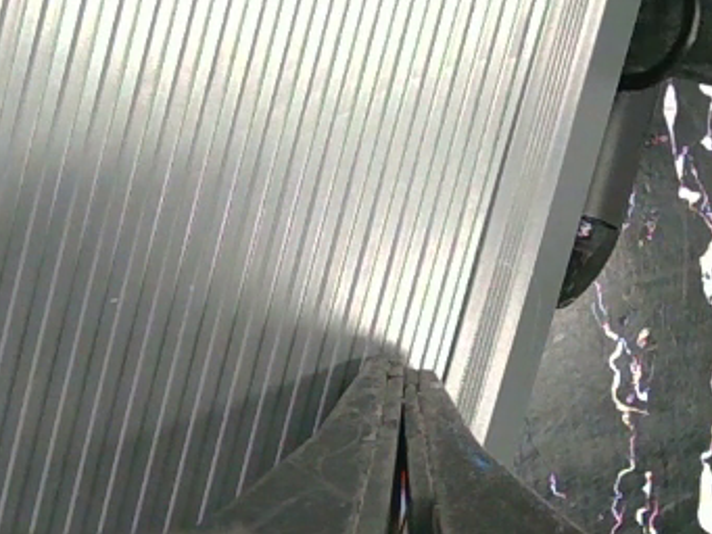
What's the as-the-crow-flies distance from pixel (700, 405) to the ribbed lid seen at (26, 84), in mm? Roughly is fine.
Roughly 231 millimetres
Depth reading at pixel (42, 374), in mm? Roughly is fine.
Roughly 137 millimetres
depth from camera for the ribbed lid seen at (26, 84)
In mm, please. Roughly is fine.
Roughly 131 millimetres
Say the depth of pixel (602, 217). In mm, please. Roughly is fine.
Roughly 256 millimetres
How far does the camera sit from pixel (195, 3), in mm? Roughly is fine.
Roughly 135 millimetres
